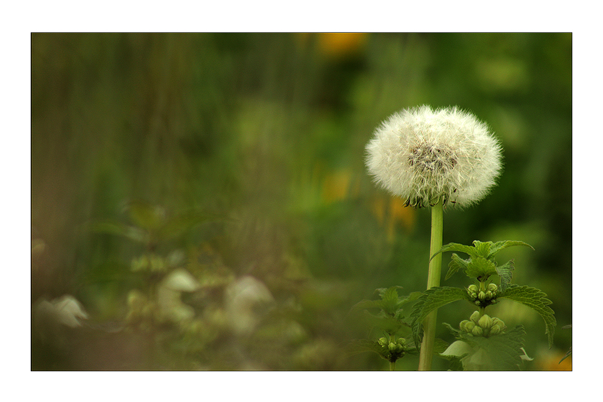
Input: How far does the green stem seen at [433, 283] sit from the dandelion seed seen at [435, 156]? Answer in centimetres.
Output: ~4.5 centimetres
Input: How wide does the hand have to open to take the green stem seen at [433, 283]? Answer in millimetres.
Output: ~4 millimetres
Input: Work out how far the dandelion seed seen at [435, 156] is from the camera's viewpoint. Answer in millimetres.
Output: ~238 millimetres
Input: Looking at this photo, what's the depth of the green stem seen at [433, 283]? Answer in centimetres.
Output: ~22.9 centimetres
